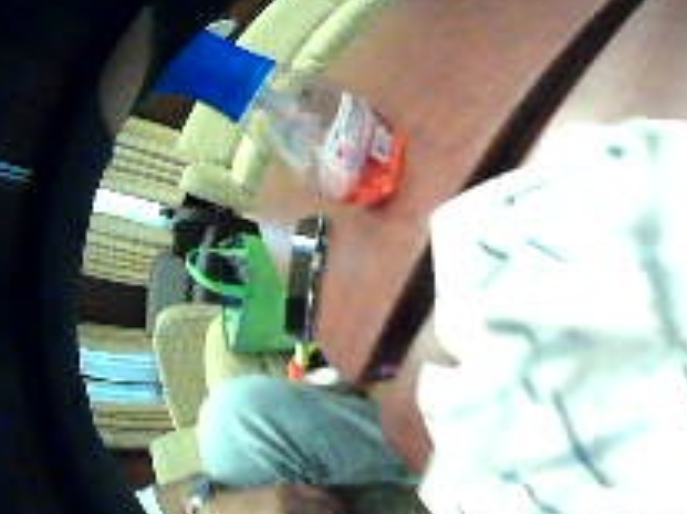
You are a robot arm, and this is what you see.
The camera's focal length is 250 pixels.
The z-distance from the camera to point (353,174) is 20.2 cm.
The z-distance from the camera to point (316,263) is 28.2 cm.
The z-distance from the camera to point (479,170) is 15.6 cm.
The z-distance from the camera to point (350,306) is 22.8 cm.
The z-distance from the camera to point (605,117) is 9.4 cm.
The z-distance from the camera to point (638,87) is 7.0 cm.
